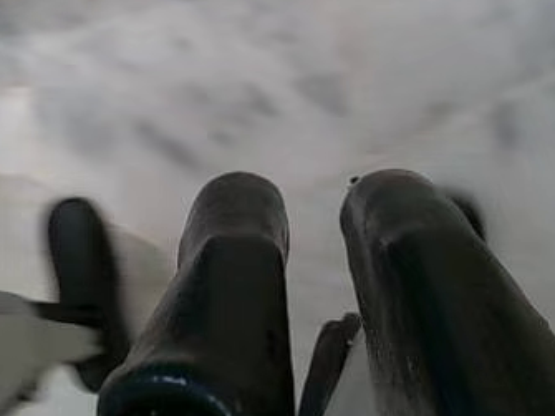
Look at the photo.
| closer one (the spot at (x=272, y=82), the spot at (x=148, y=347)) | The spot at (x=148, y=347) |
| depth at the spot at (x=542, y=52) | 577 mm |
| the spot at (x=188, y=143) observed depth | 622 mm |
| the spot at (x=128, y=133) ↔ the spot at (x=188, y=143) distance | 60 mm |
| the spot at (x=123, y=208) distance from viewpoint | 635 mm |
